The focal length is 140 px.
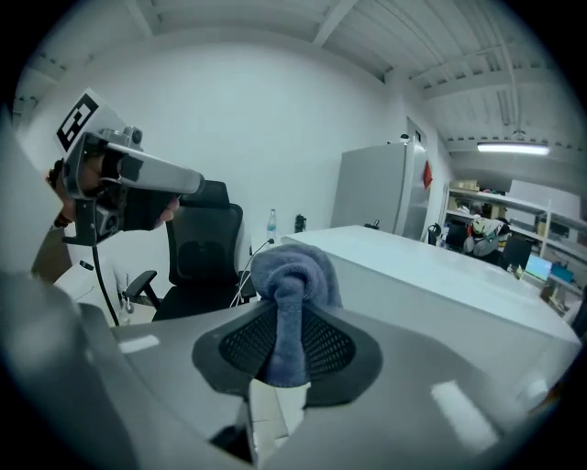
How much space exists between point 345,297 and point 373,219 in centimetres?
77.7

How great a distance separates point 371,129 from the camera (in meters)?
1.086

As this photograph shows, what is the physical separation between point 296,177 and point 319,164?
8.93 inches

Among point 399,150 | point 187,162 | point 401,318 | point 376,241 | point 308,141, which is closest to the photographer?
point 401,318

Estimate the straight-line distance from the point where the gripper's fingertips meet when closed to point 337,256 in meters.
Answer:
0.073

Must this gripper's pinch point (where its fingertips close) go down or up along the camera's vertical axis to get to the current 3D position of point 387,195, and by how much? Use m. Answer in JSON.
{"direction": "up", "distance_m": 0.270}

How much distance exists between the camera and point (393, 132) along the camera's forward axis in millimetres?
1073

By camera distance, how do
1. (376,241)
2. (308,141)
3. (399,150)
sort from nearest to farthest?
(376,241), (399,150), (308,141)

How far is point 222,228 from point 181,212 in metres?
0.298

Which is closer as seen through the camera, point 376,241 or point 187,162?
point 376,241

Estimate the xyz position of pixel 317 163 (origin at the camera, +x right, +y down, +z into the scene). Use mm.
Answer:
(202, -558, 1035)

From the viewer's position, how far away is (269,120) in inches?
33.33

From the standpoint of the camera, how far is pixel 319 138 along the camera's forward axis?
38.66 inches

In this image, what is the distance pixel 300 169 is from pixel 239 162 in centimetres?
45.0

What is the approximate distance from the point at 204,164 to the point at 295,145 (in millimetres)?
681

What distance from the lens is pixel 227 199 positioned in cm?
83.7

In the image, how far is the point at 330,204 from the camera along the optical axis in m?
1.157

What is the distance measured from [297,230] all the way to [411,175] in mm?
827

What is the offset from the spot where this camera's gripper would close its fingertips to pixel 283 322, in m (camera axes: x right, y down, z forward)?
(0.000, 0.015, -0.012)

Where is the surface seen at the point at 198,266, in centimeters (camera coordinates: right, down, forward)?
(-63.8, 22.6, 82.4)

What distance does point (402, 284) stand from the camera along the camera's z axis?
0.100 m

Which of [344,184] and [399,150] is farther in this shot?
[344,184]

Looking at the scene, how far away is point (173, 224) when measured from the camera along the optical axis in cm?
73.7

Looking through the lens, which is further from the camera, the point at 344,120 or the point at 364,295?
the point at 344,120

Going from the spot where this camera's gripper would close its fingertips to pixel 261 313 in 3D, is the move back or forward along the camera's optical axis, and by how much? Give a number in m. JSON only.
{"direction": "back", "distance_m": 0.024}

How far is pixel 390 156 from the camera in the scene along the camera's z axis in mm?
641

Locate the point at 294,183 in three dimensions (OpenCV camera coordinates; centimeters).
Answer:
(1.8, -38.5, 102.6)
